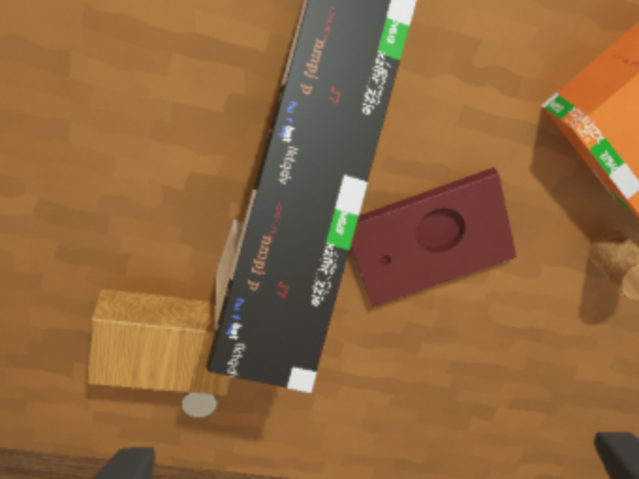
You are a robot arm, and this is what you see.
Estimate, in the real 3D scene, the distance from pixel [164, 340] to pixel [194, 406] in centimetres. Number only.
8.5

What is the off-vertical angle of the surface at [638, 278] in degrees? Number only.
89

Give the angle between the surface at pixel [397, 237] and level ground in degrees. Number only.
0

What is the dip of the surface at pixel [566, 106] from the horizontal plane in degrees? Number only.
90

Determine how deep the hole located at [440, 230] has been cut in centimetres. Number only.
0.8

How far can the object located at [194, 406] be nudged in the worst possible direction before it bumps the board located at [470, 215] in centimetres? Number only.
12.6

